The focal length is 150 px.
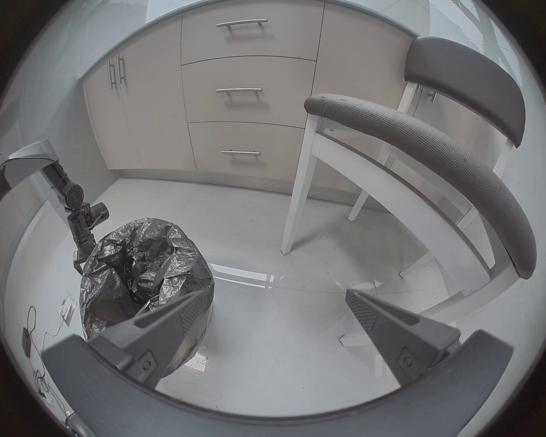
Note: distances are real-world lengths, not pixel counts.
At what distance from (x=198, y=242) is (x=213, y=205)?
20.3cm

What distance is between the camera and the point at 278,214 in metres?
0.63

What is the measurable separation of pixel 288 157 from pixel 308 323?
56.2cm

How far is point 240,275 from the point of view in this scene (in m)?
0.43

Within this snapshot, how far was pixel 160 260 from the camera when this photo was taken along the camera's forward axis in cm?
22.4

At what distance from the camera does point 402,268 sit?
1.564ft

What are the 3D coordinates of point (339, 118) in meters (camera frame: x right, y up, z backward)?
(0.081, 0.123, -0.149)

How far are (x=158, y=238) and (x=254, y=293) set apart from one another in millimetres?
299

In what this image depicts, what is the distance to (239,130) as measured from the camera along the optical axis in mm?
481

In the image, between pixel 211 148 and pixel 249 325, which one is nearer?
pixel 249 325

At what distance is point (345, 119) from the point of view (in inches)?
5.59

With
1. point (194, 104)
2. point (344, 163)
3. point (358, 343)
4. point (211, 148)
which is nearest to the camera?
point (344, 163)

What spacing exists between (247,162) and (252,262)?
0.39 meters

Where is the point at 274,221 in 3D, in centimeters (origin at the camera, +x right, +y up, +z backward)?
(0.5, -1.0, -60.6)

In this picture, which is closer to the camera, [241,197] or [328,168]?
[328,168]

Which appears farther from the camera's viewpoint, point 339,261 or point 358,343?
point 339,261

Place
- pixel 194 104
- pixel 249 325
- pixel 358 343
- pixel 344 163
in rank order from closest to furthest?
pixel 344 163
pixel 358 343
pixel 249 325
pixel 194 104

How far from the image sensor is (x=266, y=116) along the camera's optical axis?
0.44 metres

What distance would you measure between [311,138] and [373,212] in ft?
2.22

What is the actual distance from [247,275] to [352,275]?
1.170 ft

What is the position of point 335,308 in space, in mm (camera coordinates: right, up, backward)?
(188, -269, -380)

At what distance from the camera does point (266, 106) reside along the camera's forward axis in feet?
1.35

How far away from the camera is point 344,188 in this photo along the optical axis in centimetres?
59.7
